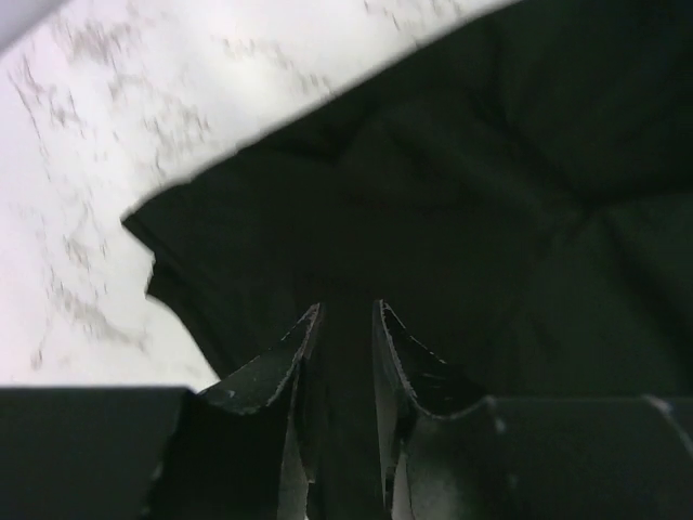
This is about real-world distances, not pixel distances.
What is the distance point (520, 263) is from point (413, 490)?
6.31 inches

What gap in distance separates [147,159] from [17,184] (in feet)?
0.281

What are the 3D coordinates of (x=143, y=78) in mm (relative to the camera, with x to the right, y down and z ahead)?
(-116, -101, 233)

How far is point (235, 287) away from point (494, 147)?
152 millimetres

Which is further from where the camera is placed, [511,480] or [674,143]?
[674,143]

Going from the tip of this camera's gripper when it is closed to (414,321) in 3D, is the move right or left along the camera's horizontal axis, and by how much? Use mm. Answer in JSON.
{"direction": "right", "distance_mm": 33}

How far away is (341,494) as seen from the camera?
0.776 ft

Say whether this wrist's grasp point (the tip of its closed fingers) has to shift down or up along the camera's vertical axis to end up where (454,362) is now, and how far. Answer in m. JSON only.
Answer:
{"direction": "down", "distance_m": 0.033}

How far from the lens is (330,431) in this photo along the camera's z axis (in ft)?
0.770

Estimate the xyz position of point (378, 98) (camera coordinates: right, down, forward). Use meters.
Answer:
(0.013, -0.082, 0.213)

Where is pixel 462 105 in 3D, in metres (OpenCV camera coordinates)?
(0.054, -0.076, 0.207)

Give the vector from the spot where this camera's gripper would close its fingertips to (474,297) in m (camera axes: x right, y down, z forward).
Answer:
(0.063, -0.001, 0.065)

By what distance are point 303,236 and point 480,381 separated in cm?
11.9

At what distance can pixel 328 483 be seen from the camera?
23.7 cm

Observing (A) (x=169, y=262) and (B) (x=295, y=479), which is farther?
(A) (x=169, y=262)

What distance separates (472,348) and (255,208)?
13.4cm

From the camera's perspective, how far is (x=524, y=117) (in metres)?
0.204

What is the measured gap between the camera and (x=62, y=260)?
0.250 m

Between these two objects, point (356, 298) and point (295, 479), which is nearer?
point (295, 479)

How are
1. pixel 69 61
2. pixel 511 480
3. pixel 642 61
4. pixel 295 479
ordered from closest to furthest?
pixel 511 480 → pixel 295 479 → pixel 642 61 → pixel 69 61

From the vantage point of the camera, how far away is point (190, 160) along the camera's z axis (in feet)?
0.765

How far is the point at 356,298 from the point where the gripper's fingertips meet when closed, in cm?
7.6

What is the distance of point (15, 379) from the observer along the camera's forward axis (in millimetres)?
262

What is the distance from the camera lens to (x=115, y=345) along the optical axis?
25.1cm

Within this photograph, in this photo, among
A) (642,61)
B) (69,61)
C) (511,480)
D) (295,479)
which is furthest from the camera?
(69,61)

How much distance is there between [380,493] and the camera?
0.234m

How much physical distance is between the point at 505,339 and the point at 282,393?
0.540 feet
